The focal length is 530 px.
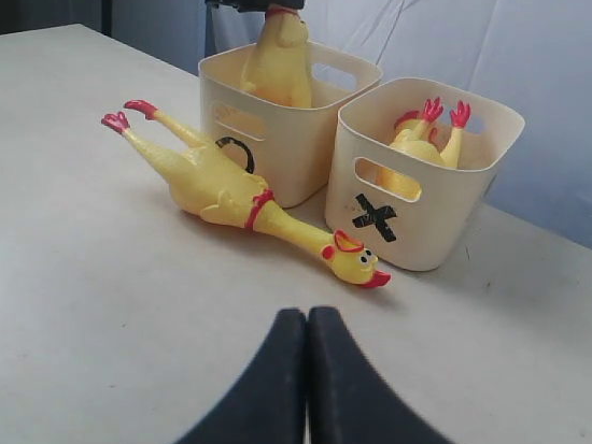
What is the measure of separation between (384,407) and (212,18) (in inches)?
52.20

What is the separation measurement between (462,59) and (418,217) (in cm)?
40.4

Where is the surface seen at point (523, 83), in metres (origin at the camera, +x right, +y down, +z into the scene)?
(0.341, -0.208, 0.787)

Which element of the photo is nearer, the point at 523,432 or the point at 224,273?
the point at 523,432

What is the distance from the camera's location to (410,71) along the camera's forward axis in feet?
2.946

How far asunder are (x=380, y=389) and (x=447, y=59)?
2.787ft

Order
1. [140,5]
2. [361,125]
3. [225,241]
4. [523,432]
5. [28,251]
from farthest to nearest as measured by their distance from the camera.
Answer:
[140,5] → [361,125] → [225,241] → [28,251] → [523,432]

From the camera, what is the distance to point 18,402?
0.407m

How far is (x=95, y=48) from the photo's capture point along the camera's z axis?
1011 millimetres

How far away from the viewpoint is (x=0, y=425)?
391mm

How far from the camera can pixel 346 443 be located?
0.225ft

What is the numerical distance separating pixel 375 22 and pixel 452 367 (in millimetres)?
630

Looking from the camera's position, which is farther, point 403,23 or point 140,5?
point 140,5

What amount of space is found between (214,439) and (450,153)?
633mm

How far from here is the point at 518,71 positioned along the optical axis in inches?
30.95

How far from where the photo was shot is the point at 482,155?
70.2cm

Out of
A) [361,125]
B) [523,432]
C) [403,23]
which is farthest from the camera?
[403,23]

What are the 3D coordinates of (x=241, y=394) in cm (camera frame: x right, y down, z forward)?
(-0.8, 2.6, 8.2)

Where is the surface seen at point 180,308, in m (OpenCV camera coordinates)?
(-0.109, 0.081, 0.506)

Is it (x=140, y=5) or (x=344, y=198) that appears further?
(x=140, y=5)

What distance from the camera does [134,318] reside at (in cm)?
48.7

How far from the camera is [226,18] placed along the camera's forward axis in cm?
124.6

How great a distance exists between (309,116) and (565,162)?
1.466 feet
